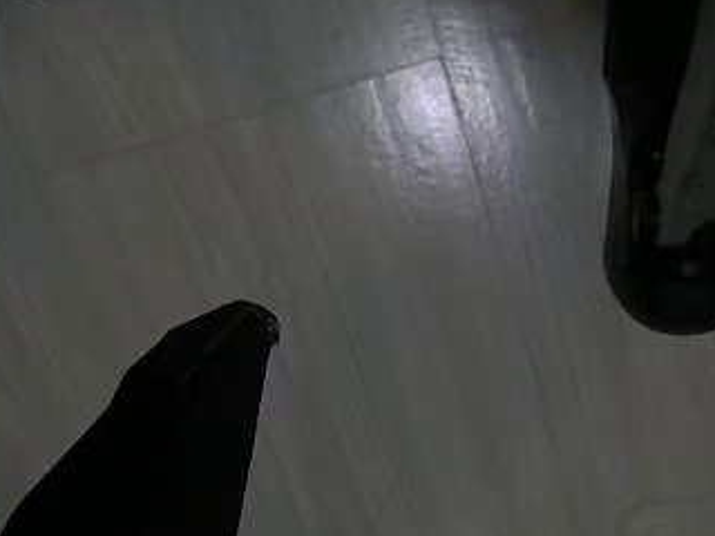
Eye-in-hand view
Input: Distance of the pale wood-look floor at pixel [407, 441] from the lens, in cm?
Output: 50.1cm
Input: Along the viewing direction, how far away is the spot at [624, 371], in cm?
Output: 46.3cm
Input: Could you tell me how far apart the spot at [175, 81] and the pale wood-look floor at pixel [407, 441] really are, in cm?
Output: 22.2cm
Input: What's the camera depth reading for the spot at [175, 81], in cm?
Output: 44.5cm
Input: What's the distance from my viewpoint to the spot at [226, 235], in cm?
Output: 47.2cm
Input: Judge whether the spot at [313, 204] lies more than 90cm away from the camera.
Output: nope
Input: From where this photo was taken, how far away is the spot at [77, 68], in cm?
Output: 45.0cm
